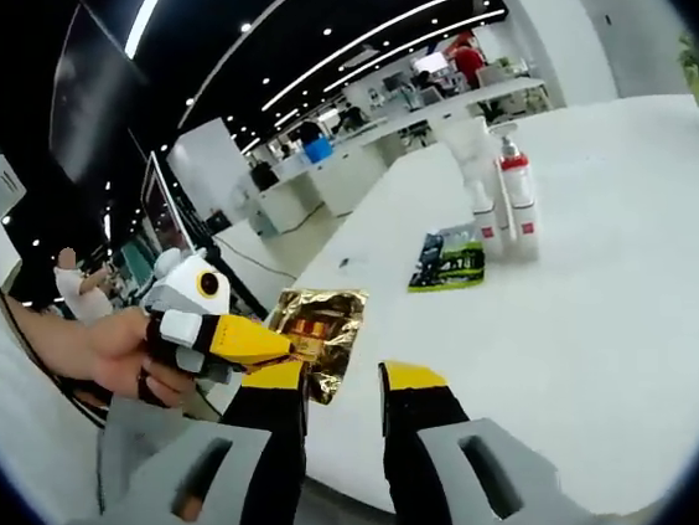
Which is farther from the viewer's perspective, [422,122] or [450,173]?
[422,122]

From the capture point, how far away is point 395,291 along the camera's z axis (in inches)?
15.46

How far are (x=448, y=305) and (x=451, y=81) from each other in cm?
486.9

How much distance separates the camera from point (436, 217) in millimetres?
506

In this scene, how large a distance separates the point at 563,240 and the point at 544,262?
5.3 centimetres

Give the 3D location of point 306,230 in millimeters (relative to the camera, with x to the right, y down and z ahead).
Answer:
(-572, -430, 3457)

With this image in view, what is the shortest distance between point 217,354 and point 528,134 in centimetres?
90.1

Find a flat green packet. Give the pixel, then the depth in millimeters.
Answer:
(450, 261), 376 millimeters

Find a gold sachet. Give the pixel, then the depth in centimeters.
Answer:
(316, 328), 13.7 centimeters

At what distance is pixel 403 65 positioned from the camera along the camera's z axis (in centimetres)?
436.4

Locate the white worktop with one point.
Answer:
(615,314)

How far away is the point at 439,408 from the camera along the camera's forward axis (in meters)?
0.072

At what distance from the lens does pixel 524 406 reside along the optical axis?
16.3 cm

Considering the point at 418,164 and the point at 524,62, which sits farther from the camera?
the point at 524,62

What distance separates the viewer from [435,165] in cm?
77.7

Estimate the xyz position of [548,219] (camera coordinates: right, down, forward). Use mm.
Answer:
(309, -62, 316)

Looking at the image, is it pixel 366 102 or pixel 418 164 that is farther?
pixel 366 102

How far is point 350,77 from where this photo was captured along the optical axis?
476.7 centimetres

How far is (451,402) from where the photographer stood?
2.91 inches

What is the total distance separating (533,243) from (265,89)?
5493 mm
